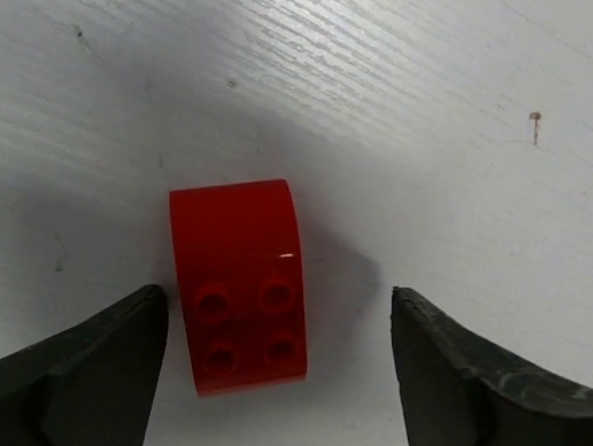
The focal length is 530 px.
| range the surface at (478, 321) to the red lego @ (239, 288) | 3.5 inches |
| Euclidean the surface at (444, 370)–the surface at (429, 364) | 0.4 inches |
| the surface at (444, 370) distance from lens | 3.6 inches |
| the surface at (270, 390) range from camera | 6.7 inches |
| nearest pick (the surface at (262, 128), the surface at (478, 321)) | The surface at (262, 128) |
